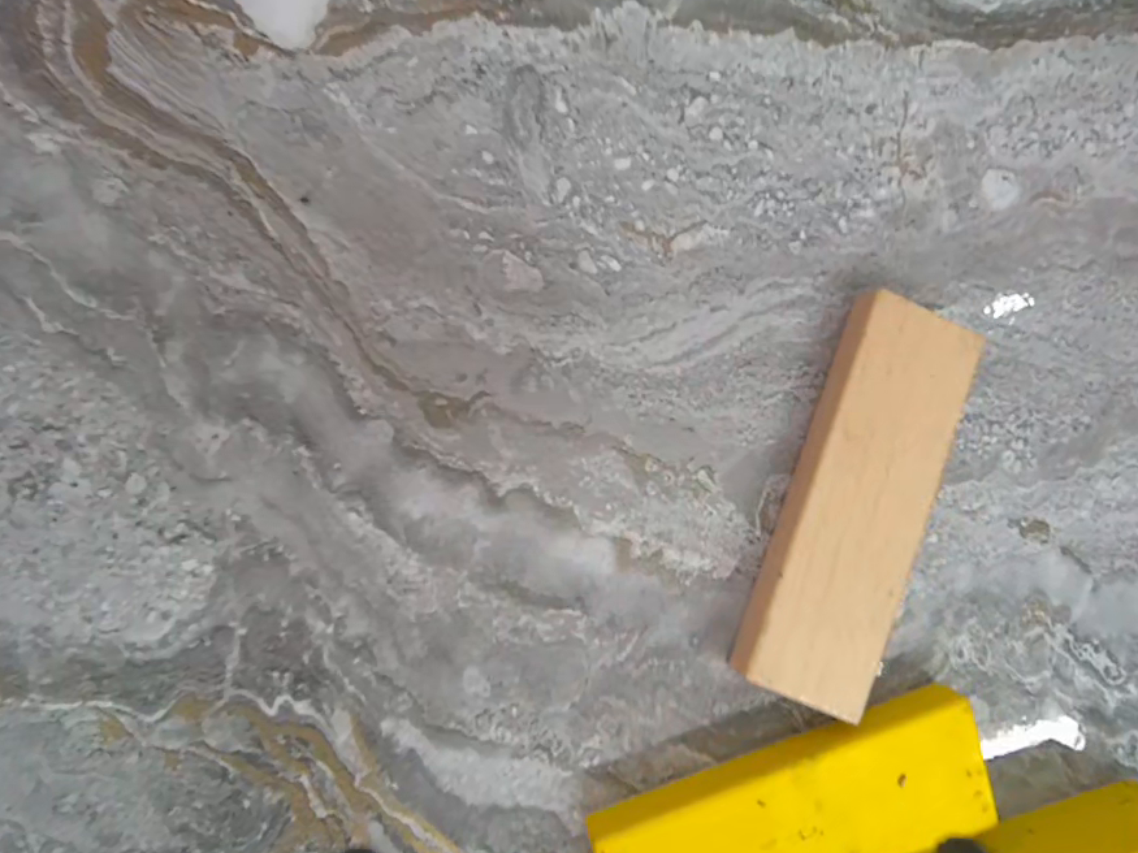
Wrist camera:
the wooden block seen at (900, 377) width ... 1.3 inches
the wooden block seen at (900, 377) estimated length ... 3.5 inches
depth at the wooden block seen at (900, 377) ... 8.0 inches
